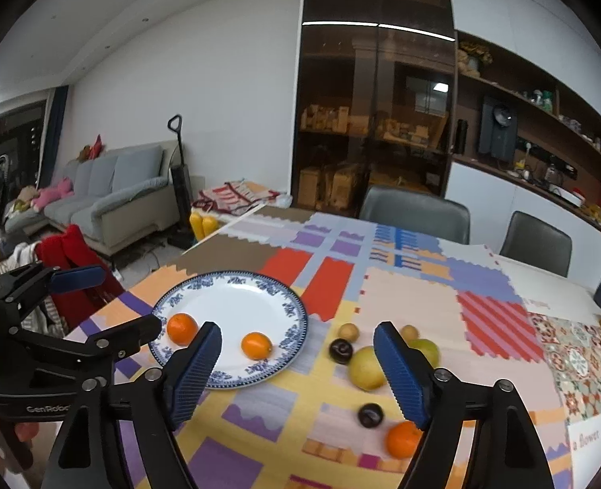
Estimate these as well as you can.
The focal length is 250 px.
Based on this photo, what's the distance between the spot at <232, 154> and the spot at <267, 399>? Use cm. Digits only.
184.2

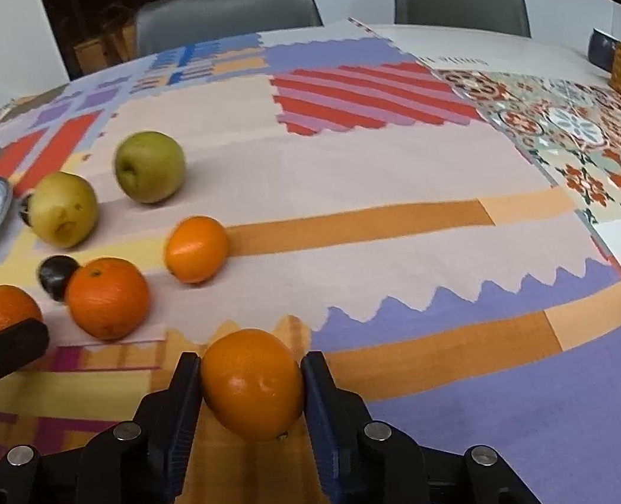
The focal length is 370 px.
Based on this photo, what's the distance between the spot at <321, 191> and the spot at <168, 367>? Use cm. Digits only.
13.9

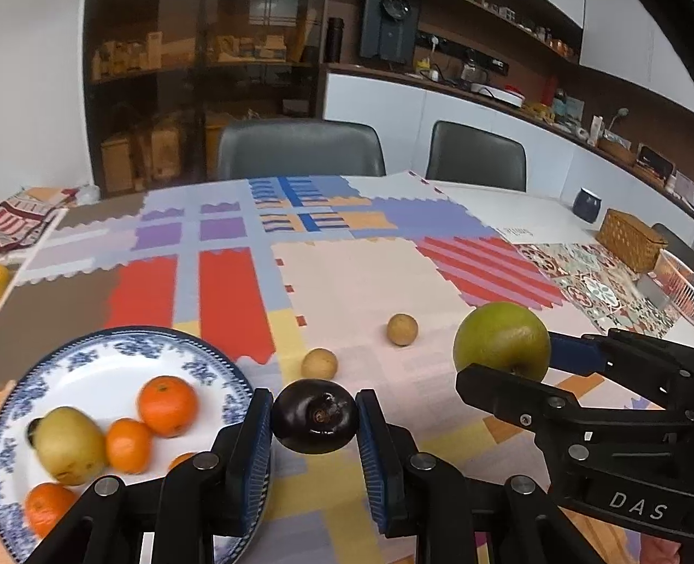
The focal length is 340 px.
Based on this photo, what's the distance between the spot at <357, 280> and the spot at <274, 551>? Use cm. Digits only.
27.3

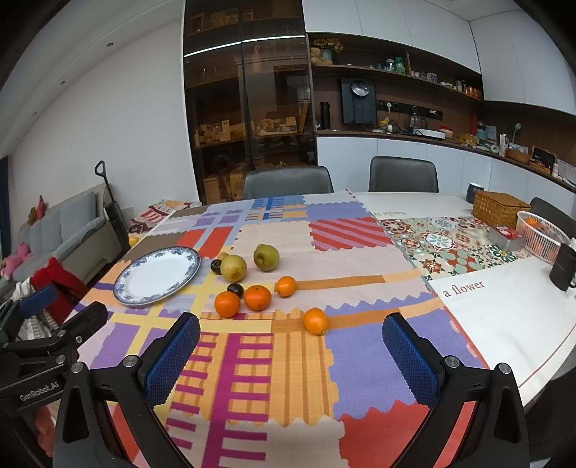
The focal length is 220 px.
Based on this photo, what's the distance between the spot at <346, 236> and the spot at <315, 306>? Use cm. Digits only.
24.4

